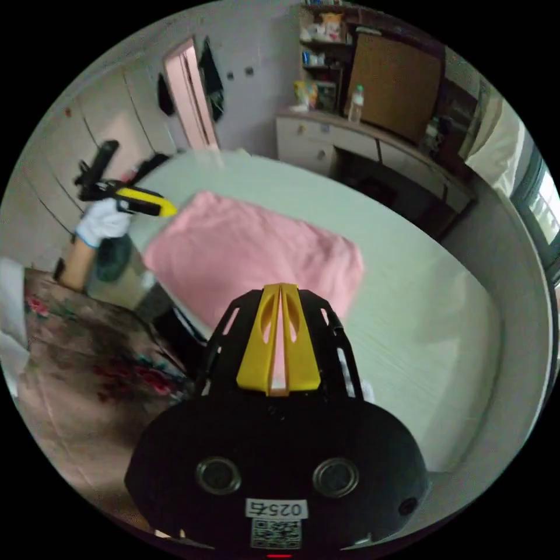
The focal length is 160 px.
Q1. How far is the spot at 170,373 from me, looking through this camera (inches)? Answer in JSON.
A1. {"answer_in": 13.7}

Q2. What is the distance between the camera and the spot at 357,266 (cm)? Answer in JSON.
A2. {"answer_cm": 24.5}

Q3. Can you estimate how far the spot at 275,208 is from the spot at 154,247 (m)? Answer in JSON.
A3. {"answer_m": 0.259}

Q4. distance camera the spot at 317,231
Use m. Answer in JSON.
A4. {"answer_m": 0.274}

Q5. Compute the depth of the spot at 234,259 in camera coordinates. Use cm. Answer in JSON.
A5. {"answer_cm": 25.1}

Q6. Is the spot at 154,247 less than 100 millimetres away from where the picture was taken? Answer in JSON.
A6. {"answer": false}

